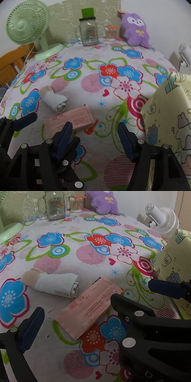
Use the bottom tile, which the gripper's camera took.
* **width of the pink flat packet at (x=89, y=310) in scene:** 3.8 centimetres
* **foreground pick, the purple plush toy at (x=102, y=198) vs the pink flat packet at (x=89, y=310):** the pink flat packet
